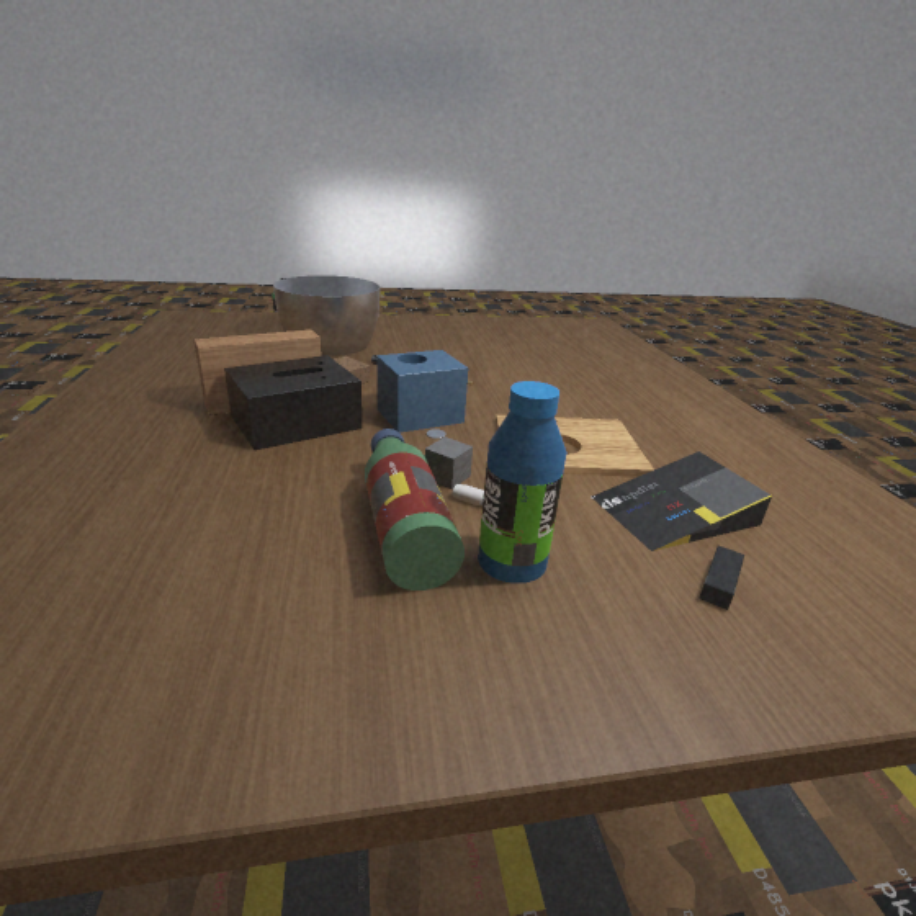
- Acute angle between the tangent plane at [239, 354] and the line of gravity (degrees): 0
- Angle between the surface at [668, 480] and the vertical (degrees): 76
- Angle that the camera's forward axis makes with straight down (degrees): 62
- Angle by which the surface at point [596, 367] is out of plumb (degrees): 90
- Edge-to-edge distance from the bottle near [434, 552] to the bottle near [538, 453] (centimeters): 2
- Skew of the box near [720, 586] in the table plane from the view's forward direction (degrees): 31
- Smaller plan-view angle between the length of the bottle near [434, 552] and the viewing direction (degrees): 17
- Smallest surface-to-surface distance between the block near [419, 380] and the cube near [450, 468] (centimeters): 8
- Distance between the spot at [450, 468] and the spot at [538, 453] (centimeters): 15
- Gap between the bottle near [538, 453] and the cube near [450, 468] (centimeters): 8
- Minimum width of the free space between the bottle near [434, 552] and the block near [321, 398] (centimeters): 8
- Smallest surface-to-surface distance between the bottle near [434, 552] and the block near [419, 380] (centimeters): 7
